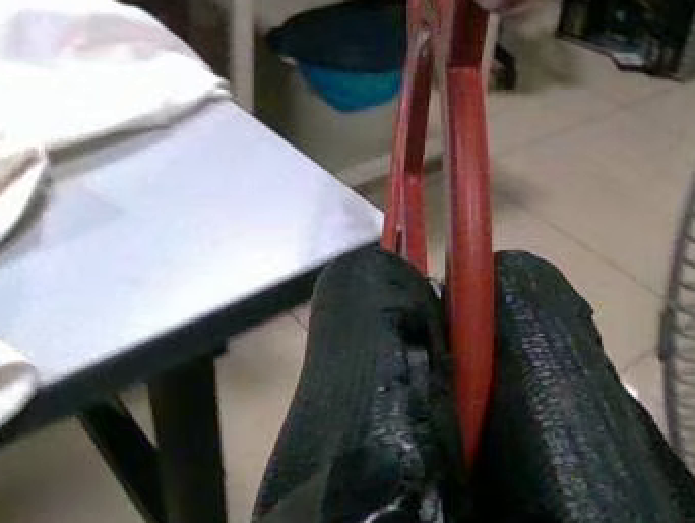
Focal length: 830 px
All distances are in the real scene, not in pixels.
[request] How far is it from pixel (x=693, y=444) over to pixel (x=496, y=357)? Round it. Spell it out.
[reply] thirty-three centimetres
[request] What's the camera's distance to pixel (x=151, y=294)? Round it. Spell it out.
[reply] twenty-nine centimetres
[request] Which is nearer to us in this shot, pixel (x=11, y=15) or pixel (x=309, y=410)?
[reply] pixel (x=309, y=410)
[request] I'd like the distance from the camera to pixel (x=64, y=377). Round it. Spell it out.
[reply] twenty-six centimetres
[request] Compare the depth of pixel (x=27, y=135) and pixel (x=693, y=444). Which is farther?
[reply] pixel (x=693, y=444)
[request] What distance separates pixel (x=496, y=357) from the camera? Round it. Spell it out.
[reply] seven centimetres
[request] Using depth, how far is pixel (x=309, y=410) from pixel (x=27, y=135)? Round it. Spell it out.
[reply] twenty-eight centimetres
